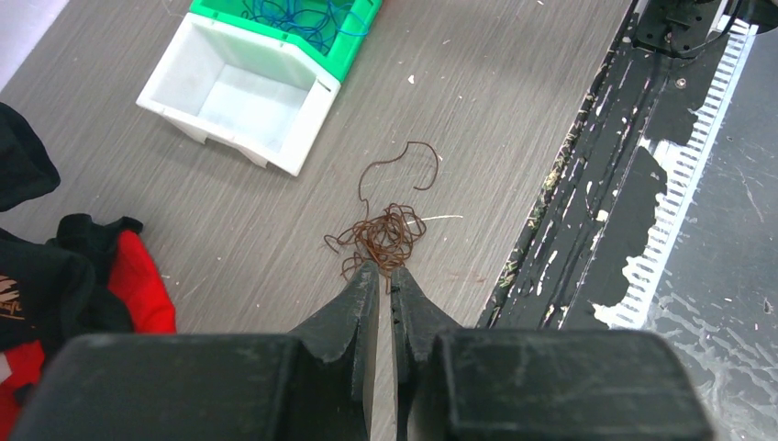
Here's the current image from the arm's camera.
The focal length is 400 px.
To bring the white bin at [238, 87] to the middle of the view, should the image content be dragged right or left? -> right
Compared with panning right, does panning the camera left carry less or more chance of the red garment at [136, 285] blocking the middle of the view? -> more
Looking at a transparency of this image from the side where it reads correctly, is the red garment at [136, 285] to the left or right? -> left
